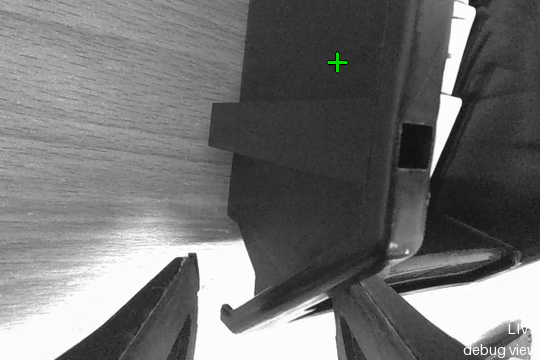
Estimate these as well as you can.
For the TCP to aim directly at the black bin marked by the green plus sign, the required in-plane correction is 0.014 m right and 0.056 m up.
